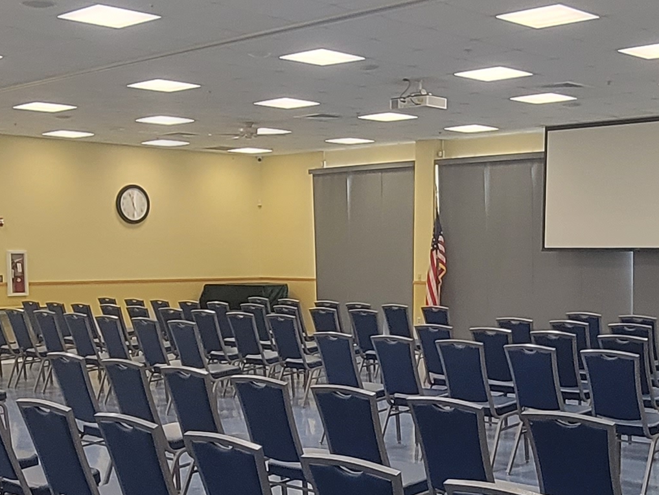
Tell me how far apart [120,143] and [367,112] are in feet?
18.6

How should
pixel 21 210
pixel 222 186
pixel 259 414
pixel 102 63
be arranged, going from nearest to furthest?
1. pixel 259 414
2. pixel 102 63
3. pixel 21 210
4. pixel 222 186

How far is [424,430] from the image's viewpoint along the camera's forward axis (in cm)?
463

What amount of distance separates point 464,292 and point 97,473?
12.5 meters

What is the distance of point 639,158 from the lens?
49.6 ft

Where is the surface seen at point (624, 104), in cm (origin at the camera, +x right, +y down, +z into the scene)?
(377, -175, 1387)

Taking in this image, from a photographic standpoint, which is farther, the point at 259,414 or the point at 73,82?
the point at 73,82

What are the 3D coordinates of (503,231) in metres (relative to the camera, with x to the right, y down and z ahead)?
(2.81, -0.19, 17.35)

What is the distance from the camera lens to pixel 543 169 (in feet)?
54.6

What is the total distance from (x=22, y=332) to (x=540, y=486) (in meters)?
8.67

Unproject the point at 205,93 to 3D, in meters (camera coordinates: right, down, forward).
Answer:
(-1.42, -1.73, 12.72)

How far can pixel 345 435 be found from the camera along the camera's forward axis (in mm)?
5107

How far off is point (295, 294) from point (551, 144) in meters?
6.52

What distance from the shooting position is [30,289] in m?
17.6

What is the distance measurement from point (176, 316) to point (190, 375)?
7.02 meters

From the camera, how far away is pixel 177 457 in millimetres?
6013

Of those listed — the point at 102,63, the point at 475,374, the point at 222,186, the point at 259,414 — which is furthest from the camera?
the point at 222,186

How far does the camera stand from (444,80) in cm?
1191

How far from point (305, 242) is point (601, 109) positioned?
310 inches

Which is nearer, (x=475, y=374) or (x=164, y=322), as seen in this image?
(x=475, y=374)

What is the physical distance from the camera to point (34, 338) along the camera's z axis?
39.3 ft

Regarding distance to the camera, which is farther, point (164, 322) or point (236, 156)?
point (236, 156)

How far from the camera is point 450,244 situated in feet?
59.3
